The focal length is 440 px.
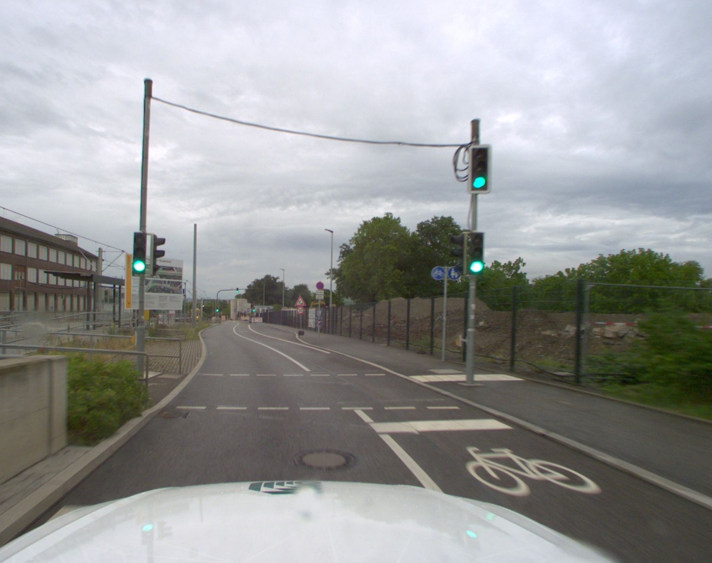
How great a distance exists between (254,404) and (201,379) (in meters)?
3.19

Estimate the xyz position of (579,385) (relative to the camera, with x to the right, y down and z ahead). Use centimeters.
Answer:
(418, 200, 934)

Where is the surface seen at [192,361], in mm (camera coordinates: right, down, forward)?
(-5309, 2546, 13455)

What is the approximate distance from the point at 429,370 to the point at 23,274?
81.2m

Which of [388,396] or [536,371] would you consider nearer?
[388,396]

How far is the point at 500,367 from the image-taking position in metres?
12.2

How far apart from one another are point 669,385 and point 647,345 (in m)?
0.83

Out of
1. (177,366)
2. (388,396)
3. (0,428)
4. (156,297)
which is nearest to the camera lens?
(0,428)

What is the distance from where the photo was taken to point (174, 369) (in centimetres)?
1119

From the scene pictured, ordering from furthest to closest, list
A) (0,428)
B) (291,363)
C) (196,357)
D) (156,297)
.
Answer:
(156,297), (196,357), (291,363), (0,428)

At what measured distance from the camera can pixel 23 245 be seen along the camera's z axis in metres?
67.7

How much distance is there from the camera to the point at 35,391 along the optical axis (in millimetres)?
3670

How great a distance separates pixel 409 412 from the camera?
6869 mm

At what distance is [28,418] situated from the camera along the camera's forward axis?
3614 mm

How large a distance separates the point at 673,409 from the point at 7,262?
3245 inches

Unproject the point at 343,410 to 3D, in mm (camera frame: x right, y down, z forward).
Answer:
(-245, 2007, 6927)

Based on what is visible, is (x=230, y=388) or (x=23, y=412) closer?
(x=23, y=412)

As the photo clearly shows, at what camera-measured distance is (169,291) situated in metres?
24.8

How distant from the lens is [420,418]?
6.42 meters

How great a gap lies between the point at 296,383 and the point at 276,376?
4.09 feet

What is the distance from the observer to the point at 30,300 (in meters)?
70.4

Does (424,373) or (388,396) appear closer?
(388,396)

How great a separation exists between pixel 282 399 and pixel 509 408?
3.67m
